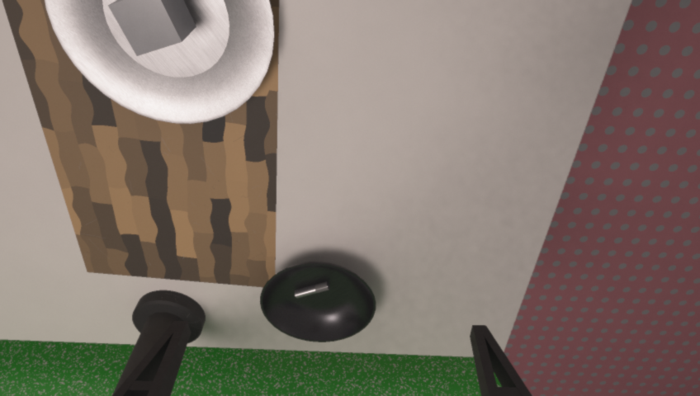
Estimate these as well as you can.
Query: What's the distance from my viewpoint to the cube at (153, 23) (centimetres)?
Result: 36.3 centimetres
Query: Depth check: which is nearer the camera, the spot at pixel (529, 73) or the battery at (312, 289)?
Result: the spot at pixel (529, 73)
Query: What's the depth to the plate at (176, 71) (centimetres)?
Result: 42.7 centimetres
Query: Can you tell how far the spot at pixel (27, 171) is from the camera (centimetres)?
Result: 50.0 centimetres
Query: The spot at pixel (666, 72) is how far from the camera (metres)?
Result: 1.253 metres
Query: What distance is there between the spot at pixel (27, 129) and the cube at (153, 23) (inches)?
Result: 8.4 inches
